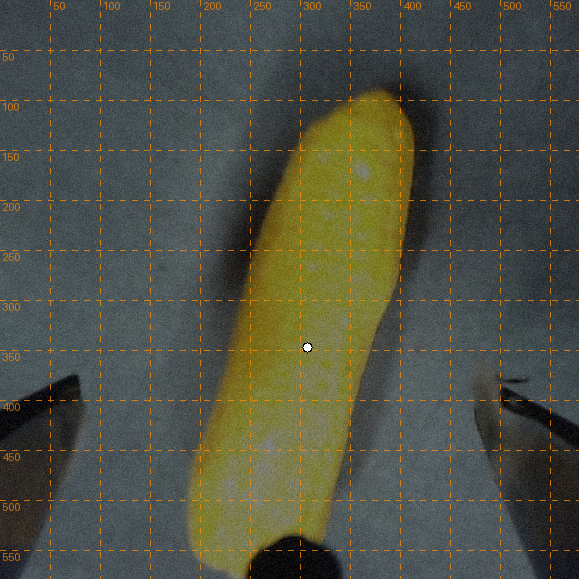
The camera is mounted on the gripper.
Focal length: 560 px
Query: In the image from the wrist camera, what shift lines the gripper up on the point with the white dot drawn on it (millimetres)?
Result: Right 6 mm, up 7 mm.
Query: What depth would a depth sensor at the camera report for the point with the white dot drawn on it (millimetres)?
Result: 139 mm.
